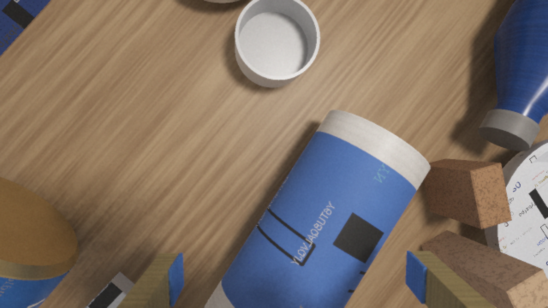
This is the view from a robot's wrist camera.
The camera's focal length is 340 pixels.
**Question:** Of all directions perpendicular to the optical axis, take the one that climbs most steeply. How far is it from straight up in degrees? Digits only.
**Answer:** 83

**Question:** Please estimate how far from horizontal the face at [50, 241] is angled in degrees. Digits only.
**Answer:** 90

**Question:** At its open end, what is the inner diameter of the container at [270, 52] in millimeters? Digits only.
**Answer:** 47

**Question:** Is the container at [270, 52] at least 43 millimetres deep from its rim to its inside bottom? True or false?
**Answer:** False

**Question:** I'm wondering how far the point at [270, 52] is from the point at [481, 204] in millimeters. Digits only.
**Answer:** 157

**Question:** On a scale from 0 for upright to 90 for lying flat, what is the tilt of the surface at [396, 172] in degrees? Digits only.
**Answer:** 79

